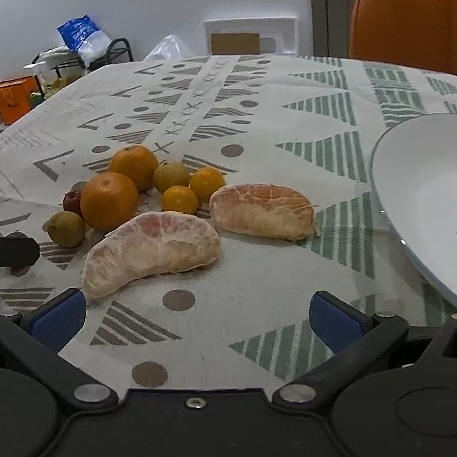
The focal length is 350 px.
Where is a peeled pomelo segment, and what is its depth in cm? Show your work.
Pixel: (156, 242)
Opposite edges: (83, 267), (213, 228)
Apparent size = √((213 − 83)² + (267 − 228)²) = 136 px
Actual size ≈ 8.5 cm
Distance from the camera = focal length × actual size ÷ apparent size = 350 × 8.5 ÷ 136 = 21.9 cm
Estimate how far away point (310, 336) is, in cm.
16.5
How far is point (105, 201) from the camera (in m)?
0.23
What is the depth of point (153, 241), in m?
0.22
